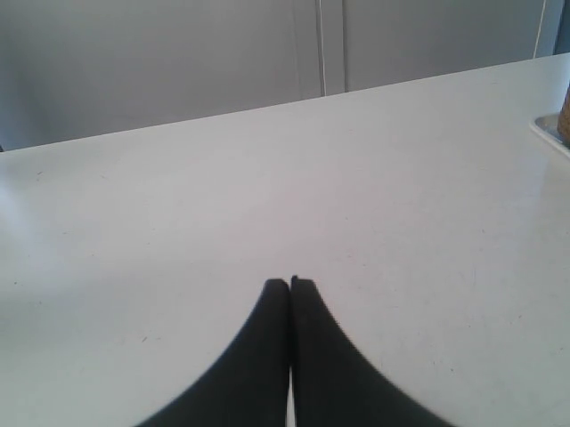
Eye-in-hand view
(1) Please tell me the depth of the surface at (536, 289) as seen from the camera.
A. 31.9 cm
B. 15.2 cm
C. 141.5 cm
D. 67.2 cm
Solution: A
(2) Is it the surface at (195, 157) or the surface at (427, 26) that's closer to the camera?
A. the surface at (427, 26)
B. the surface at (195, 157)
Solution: B
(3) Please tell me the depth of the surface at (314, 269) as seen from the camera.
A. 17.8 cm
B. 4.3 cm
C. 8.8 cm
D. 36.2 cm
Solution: D
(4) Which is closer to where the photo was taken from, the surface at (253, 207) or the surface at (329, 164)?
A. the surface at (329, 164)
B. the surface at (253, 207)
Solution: B
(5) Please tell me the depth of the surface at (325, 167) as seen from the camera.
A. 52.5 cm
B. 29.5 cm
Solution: A
